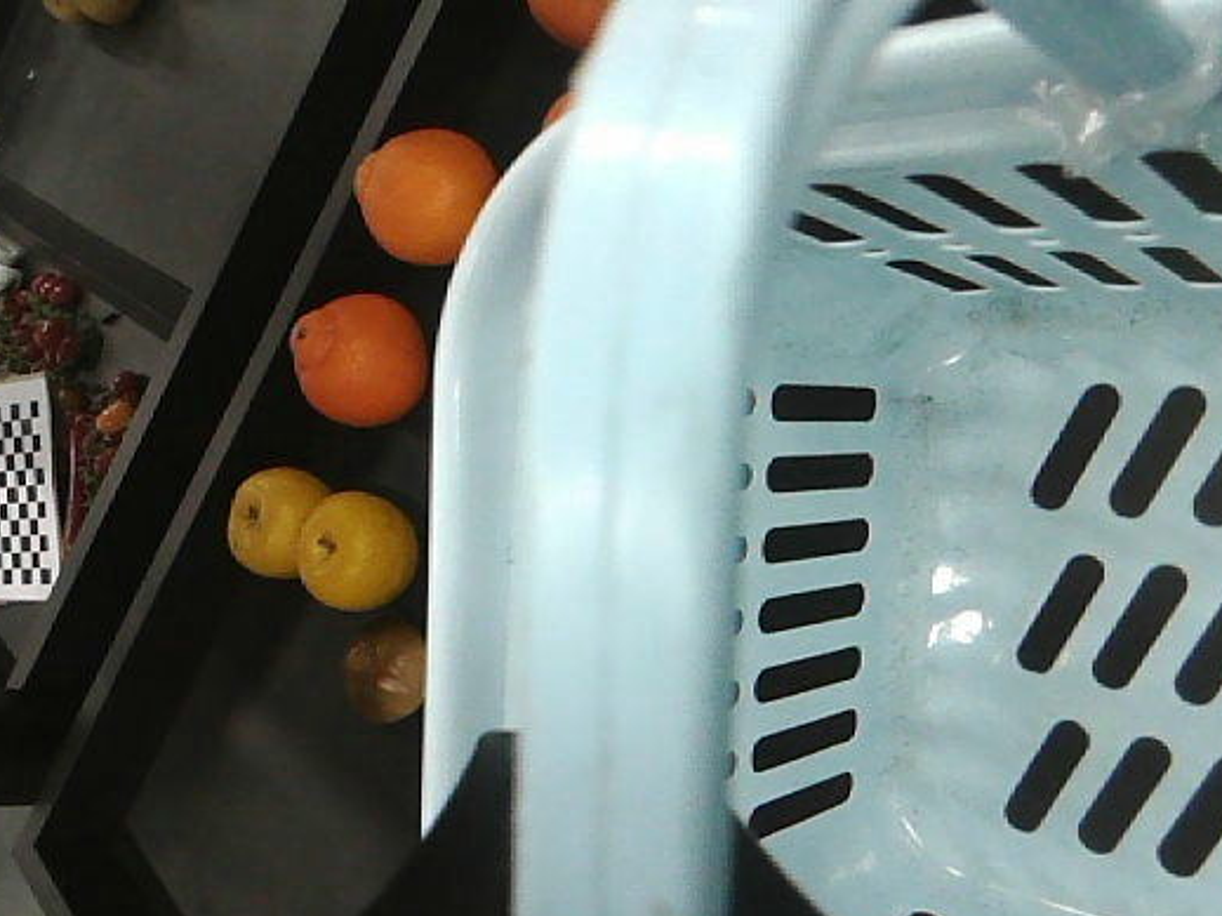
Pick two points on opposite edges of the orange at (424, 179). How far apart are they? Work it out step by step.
Actual span: about 9.1 cm
Endpoints: (387, 251), (450, 130)
Span in pixels = sqrt((450 - 387)^2 + (251 - 130)^2) = 136 px
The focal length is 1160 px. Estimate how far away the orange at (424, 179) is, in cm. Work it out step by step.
Depth = focal length * actual span / span in pixels = 1160 * 9.1 / 136 = 77.6 cm
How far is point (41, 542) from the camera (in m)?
1.07
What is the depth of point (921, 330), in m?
0.29
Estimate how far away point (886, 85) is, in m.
0.17
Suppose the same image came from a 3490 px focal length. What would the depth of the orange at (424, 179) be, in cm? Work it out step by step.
Depth = focal length * actual span / span in pixels = 3490 * 9.1 / 136 = 233.5 cm
